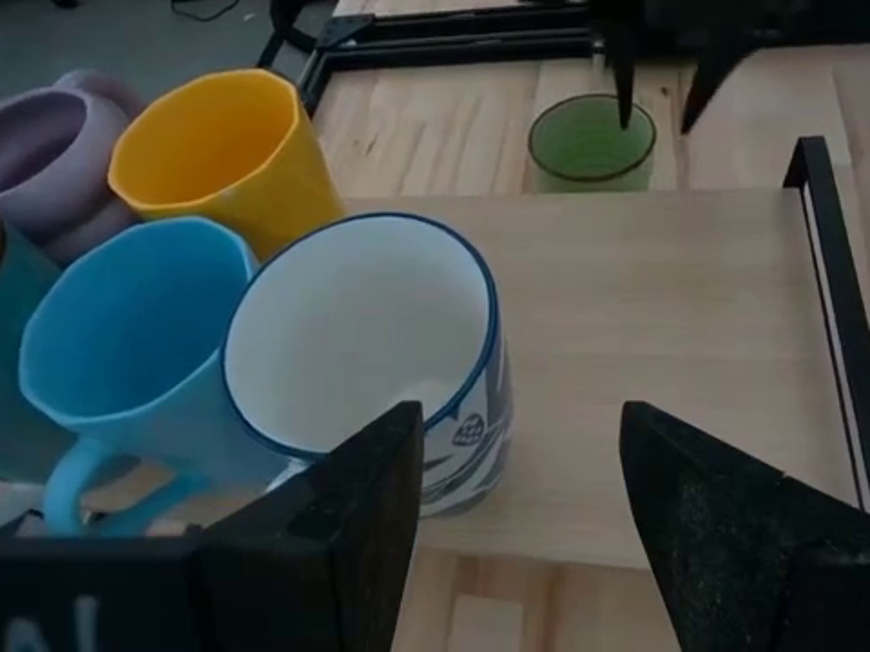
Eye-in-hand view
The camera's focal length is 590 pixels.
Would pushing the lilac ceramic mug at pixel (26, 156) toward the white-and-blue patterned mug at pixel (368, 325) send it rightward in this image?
yes
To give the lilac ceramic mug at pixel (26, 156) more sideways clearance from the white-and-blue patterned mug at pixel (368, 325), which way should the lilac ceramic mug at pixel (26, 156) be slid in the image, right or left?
left
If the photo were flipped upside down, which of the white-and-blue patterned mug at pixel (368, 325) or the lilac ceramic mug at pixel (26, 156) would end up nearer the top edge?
the white-and-blue patterned mug
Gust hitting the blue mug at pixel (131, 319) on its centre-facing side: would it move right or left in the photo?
left
